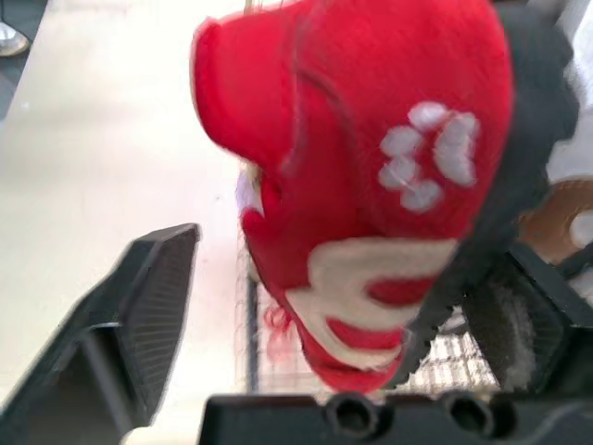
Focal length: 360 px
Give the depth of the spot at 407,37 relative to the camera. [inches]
2.3
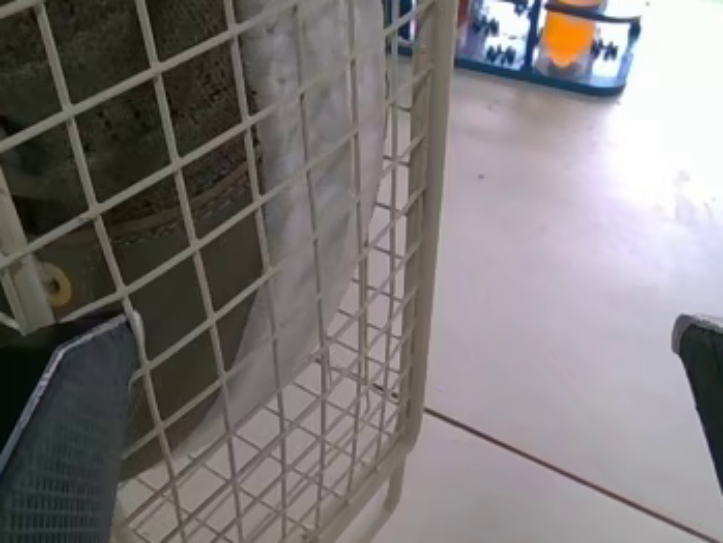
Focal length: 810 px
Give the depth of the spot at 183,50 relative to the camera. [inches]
5.3
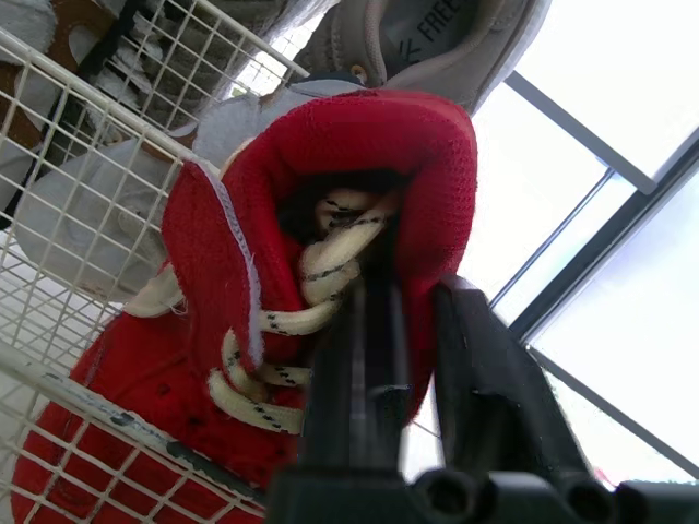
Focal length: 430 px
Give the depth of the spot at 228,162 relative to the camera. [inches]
3.7
